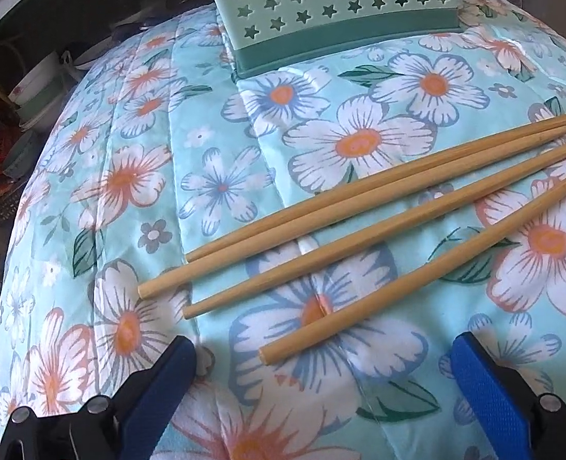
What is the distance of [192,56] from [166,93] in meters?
0.056

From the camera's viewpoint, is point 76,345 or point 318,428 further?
point 76,345

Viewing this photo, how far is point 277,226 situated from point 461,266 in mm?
73

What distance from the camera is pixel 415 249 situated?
0.111 m

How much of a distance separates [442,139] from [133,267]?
15.4cm

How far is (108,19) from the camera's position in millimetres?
595

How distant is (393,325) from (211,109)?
162 millimetres

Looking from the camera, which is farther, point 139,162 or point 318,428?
point 139,162

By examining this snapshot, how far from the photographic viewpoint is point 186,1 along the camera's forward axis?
44.7 centimetres

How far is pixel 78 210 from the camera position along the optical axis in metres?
0.163

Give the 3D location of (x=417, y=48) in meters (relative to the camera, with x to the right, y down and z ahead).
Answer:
(0.082, -0.119, 0.168)

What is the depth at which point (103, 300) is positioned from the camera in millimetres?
124

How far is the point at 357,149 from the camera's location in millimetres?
139

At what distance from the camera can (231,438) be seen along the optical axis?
0.275 ft

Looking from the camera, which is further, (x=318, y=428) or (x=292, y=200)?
(x=292, y=200)

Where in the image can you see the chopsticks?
(365, 237)

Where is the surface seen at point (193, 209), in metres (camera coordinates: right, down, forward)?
(-0.043, -0.010, 0.147)

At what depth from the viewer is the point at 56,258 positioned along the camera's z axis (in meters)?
0.145
